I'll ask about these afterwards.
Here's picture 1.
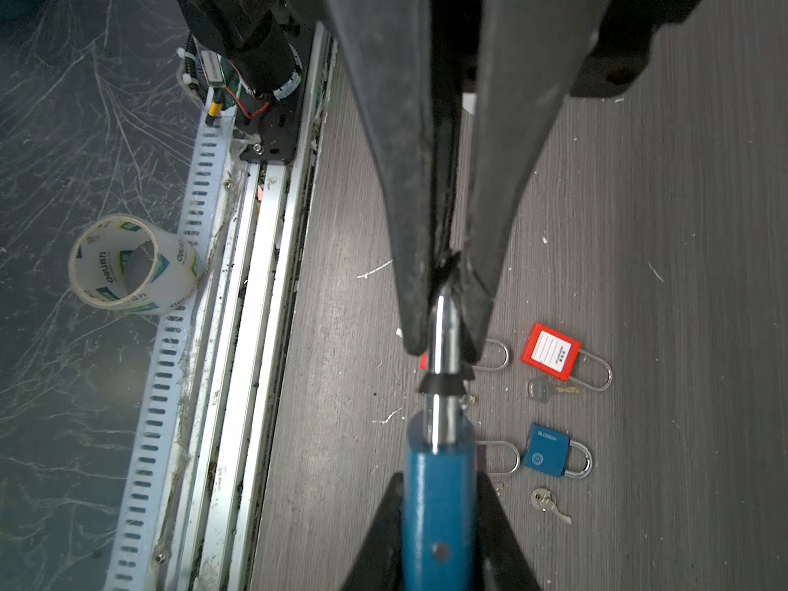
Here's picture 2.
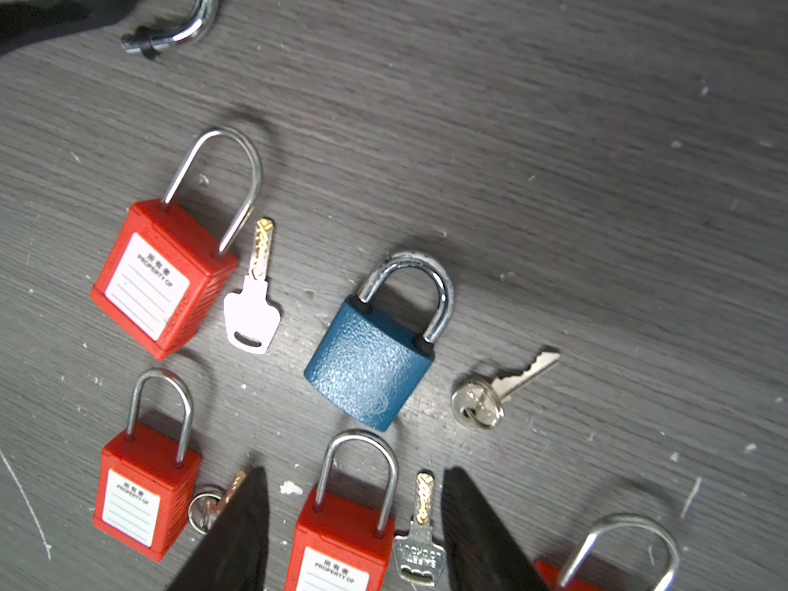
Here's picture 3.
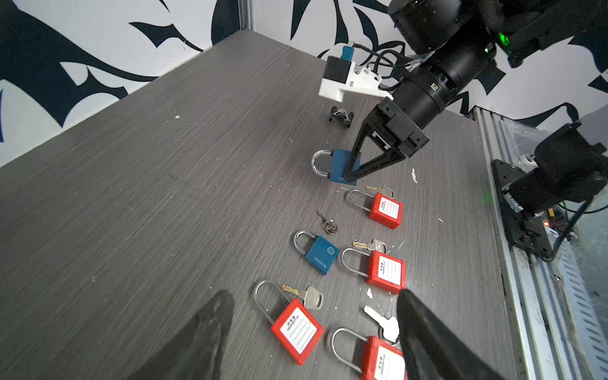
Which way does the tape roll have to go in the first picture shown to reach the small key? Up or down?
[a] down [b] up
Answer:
[a] down
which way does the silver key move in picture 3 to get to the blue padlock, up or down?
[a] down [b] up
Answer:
[a] down
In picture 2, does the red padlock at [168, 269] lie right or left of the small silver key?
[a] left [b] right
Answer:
[a] left
